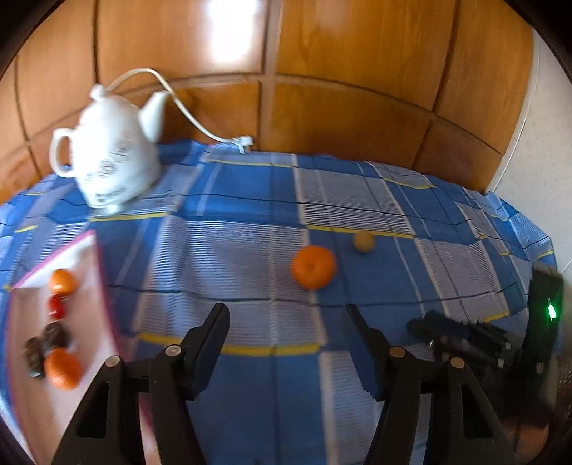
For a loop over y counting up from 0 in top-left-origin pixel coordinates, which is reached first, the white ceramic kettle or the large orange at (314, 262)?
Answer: the white ceramic kettle
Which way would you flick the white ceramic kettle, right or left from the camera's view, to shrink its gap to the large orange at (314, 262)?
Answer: right
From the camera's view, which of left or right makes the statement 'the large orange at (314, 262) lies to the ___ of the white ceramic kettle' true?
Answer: right
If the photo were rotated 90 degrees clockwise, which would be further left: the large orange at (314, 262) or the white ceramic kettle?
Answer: the large orange
